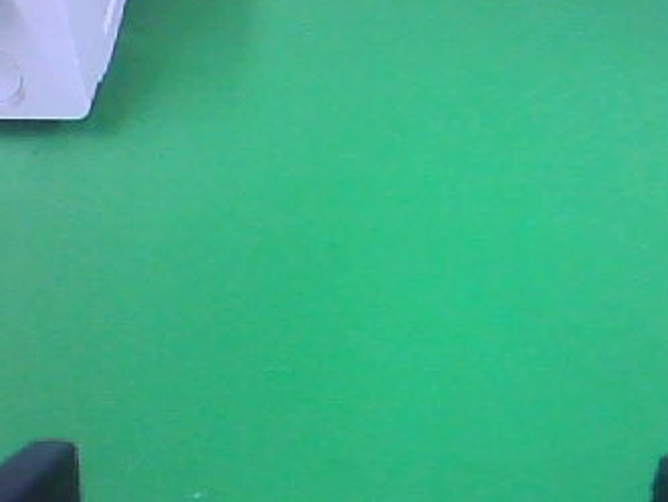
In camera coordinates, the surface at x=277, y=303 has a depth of 45.1 cm.
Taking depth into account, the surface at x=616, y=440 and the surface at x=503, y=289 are 8.7 cm apart.
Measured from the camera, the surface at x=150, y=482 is 39.6 cm away.
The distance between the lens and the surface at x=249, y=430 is 40.9 cm.
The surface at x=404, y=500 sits 38.7 cm from the camera.
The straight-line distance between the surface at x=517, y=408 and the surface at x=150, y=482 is 15.0 cm.
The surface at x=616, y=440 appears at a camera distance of 40.2 cm.
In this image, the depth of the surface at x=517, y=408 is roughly 41.3 cm.
